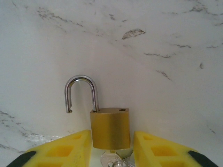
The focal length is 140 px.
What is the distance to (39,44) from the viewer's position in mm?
90

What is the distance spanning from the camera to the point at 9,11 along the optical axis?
0.289ft

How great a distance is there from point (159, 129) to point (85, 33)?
82 millimetres

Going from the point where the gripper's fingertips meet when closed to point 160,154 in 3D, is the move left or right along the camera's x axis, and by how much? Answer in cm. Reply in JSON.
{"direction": "right", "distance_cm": 2.5}

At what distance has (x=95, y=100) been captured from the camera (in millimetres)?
89

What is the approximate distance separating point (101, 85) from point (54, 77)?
3.2 centimetres

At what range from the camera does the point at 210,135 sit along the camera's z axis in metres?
0.094

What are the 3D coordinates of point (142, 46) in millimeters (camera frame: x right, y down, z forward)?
(20, -25, 88)

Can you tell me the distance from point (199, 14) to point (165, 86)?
0.162 feet

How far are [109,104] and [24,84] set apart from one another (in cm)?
6.1

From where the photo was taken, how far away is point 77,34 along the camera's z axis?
0.290 feet

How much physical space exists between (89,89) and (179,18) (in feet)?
0.240

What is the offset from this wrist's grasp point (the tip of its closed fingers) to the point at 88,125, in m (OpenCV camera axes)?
(-0.016, -0.007, 0.002)

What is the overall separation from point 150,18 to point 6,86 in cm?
10.7

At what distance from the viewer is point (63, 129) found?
9.6 centimetres

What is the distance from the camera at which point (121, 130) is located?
0.086 m

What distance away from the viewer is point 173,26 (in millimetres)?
86

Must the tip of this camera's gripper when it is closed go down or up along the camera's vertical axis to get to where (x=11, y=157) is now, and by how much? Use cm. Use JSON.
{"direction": "down", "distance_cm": 1.7}

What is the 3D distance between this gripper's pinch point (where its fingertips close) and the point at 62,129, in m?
0.036

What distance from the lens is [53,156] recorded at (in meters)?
0.069

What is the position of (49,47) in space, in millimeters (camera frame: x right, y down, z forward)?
(-41, -25, 90)

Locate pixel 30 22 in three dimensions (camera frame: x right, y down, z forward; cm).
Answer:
(-5.2, -4.1, 8.8)
